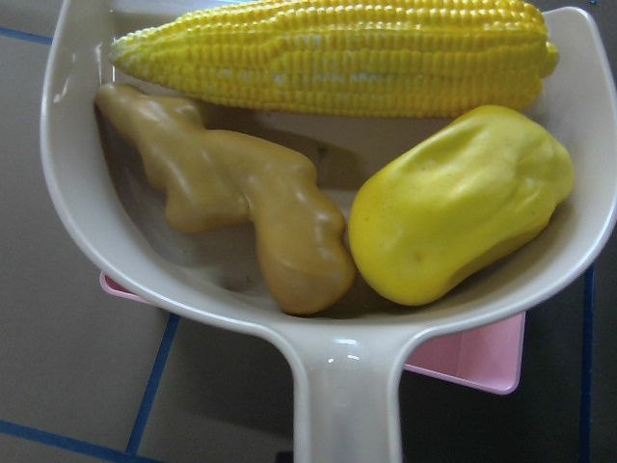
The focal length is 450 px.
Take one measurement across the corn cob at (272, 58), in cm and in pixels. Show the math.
True span: about 18.8 cm
Edge pixels: (111, 58), (556, 58)
Apparent span = 556 - 111 = 445 px
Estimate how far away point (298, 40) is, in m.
0.17
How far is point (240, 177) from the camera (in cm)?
16.2
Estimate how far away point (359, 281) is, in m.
0.18
